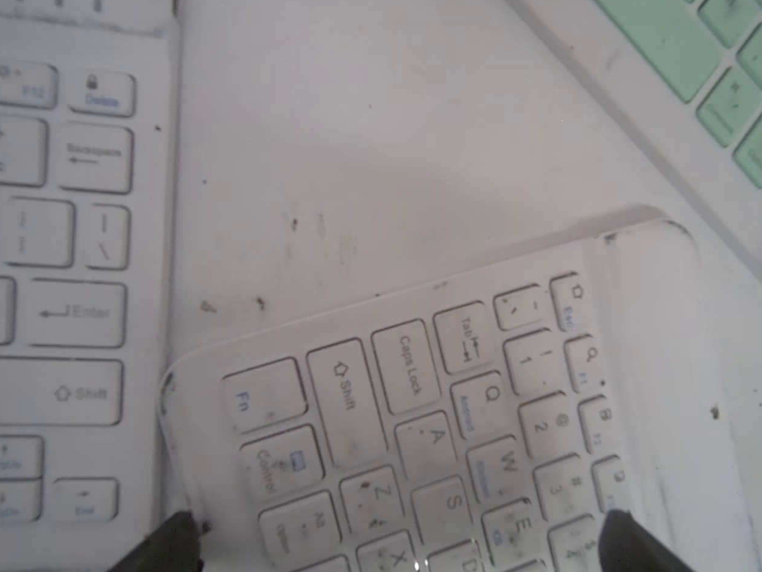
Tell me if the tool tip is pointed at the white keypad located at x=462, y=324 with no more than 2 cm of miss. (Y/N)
N
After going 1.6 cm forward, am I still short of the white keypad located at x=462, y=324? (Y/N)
Y
